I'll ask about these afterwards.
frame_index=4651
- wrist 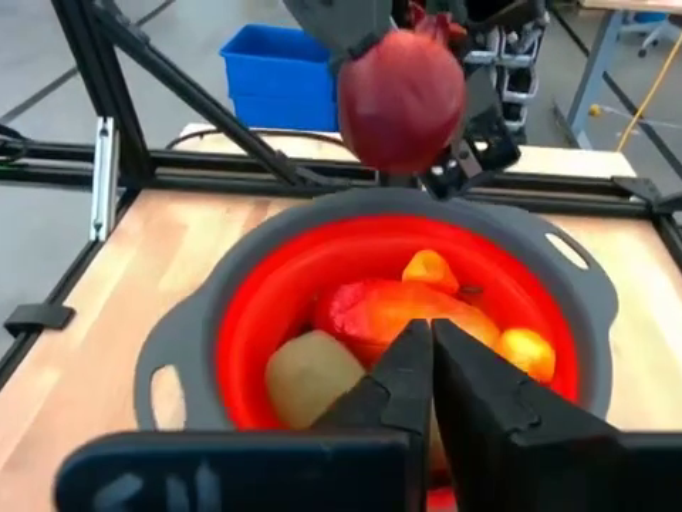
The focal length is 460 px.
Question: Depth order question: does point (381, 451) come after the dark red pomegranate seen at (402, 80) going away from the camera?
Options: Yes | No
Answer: No

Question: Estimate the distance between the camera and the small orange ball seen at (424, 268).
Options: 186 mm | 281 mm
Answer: 281 mm

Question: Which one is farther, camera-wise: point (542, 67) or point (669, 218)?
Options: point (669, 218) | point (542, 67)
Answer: point (542, 67)

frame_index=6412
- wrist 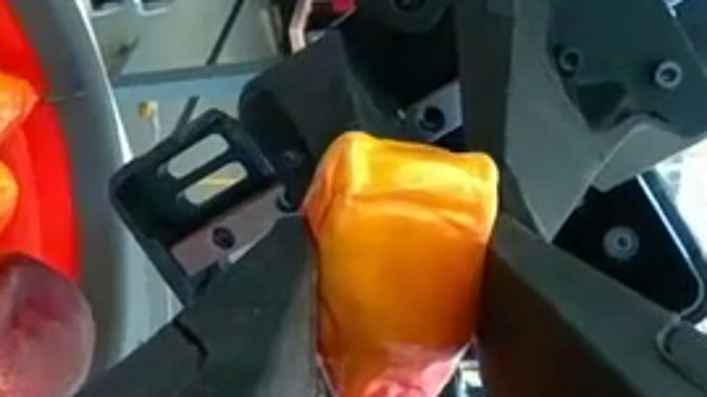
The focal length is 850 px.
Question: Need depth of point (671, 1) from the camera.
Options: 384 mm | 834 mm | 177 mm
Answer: 177 mm

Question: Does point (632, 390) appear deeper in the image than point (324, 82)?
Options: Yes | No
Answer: No

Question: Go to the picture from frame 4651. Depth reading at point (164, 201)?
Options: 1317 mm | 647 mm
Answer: 647 mm

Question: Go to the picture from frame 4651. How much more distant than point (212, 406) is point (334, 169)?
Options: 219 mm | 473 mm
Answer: 473 mm

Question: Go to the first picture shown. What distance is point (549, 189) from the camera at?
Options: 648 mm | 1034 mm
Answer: 648 mm

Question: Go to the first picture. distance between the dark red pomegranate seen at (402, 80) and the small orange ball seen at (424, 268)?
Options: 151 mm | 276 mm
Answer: 151 mm

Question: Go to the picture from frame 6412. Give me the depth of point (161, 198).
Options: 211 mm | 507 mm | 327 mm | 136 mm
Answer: 211 mm

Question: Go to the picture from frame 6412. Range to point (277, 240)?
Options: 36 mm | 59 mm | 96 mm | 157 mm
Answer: 96 mm

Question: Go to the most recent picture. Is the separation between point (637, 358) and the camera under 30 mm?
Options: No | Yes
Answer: No

